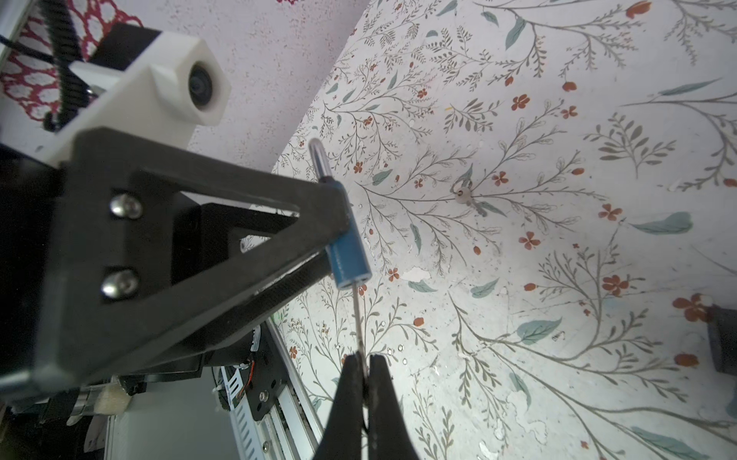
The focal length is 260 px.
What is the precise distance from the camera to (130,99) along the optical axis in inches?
4.37

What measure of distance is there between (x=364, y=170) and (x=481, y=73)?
180 millimetres

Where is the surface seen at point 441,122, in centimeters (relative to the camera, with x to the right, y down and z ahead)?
(9.1, -11.6, 31.3)

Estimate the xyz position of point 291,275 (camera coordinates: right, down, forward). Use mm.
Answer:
(-36, 23, 124)

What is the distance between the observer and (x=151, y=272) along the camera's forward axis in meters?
0.078

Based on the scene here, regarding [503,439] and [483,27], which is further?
[483,27]

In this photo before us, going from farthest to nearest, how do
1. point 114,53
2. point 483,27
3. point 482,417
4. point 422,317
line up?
point 483,27
point 422,317
point 482,417
point 114,53

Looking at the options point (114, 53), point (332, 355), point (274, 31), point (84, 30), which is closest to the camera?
point (114, 53)

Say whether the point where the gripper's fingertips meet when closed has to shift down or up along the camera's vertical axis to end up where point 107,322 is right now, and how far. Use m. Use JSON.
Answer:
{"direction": "up", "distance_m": 0.027}

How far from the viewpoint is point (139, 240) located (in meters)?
0.076

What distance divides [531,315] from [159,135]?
0.864 feet

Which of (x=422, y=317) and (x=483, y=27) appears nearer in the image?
(x=422, y=317)

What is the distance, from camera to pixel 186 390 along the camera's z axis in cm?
46.1

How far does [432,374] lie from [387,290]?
86 millimetres

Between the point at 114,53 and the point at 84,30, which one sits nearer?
the point at 114,53

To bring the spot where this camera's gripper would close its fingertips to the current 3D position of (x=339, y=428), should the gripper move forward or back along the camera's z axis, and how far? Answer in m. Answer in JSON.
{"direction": "back", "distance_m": 0.032}

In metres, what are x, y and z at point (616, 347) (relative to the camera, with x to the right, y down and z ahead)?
(0.163, 0.075, 0.167)

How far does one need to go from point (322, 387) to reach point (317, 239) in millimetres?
271

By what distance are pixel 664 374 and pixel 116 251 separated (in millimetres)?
269

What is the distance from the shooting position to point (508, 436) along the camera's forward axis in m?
0.185

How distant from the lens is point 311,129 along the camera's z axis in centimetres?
49.4

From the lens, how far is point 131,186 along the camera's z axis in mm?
76

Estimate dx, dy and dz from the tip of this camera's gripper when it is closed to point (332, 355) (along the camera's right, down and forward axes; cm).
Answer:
(-3.8, 9.3, 20.5)

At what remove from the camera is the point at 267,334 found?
1.206ft

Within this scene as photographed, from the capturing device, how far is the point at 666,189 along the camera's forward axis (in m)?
0.177

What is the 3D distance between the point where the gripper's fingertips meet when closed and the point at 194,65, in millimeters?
152

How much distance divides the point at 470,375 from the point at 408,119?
28.4 centimetres
